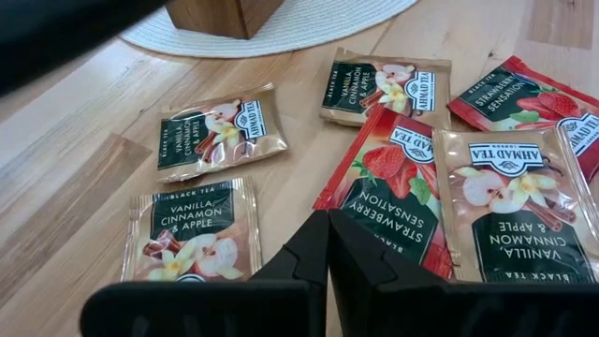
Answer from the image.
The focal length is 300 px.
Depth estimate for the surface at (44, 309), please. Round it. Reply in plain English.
Around 0.15m.
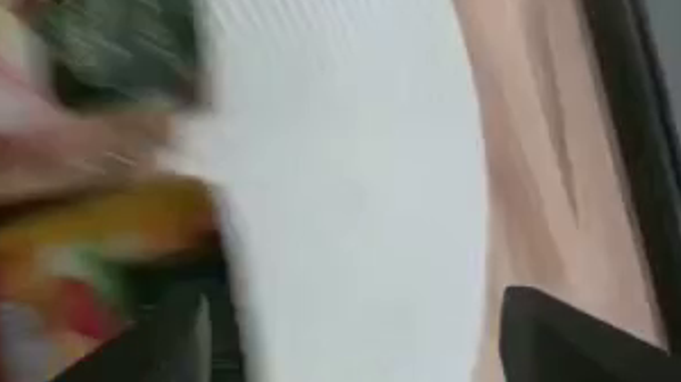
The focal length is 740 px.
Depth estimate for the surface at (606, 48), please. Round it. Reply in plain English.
Around 0.36m.
